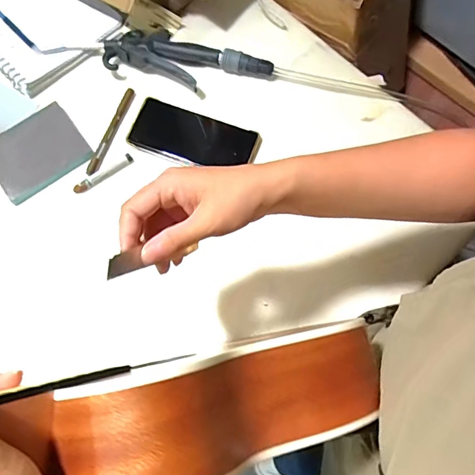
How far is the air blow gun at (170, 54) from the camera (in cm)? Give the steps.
Edges: (104, 41), (269, 79)
True span across the line of sight ≈ 23.3 cm
Span in pixels = sqrt((269 - 104)^2 + (79 - 41)^2) = 169 px
Focal length ≈ 420 px
Distance = focal length * true span / span in pixels = 420 * 23.3 / 169 = 57.9 cm
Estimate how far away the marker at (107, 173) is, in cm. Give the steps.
Edges: (74, 192), (132, 157)
True span across the line of sight ≈ 8.7 cm
Span in pixels = sqrt((132 - 74)^2 + (192 - 157)^2) = 68 px
Distance = focal length * true span / span in pixels = 420 * 8.7 / 68 = 53.7 cm
